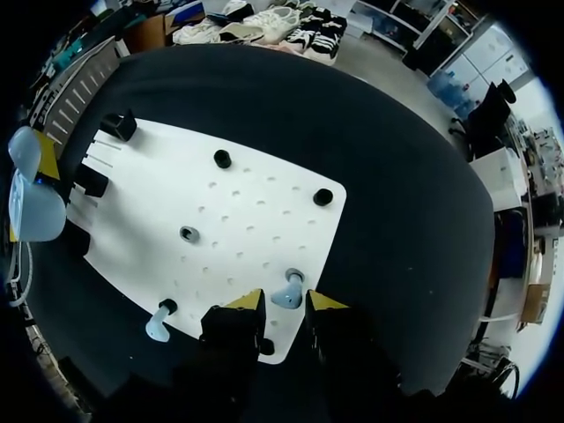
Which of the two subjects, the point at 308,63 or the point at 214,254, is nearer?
the point at 214,254

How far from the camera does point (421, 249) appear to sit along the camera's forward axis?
0.522 ft

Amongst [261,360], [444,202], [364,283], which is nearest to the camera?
[261,360]

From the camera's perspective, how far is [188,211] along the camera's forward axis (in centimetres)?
12.6

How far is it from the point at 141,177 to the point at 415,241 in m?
0.270

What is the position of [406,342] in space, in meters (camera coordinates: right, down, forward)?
(0.137, 0.138, 0.145)

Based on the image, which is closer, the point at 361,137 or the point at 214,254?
the point at 214,254

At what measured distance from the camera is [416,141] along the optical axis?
179 mm

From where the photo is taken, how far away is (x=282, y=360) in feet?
0.397

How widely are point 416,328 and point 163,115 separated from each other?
1.192 feet

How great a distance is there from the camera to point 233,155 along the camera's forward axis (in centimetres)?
13.6

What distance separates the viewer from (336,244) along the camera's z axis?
0.480ft

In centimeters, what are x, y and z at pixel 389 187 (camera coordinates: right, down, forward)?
(10.2, -3.4, 16.1)

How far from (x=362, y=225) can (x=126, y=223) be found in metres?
0.207

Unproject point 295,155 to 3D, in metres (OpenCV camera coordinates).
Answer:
(0.008, -0.056, 0.152)

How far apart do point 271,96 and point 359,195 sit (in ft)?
0.428

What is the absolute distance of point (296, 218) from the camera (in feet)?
0.447

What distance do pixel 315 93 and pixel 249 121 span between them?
82 mm

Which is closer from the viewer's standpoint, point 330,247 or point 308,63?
point 330,247

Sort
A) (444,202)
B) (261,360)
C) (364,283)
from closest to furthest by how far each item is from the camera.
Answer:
(261,360), (364,283), (444,202)

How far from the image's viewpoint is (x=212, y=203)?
0.129 metres

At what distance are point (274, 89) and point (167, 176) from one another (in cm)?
13.7

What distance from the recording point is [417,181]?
0.555ft
